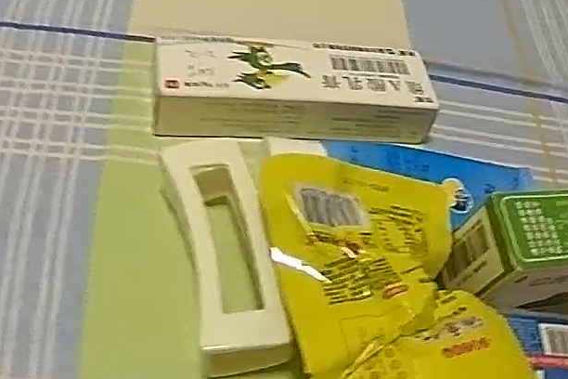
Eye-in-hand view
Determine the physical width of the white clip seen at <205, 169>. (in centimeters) 2.5 centimeters.
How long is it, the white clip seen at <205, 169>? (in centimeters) 8.4 centimeters.
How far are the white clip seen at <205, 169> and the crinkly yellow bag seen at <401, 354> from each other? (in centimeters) 9.5 centimeters.
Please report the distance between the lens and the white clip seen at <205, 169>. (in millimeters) 245 millimeters.
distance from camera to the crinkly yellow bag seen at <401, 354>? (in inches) 8.0 inches.
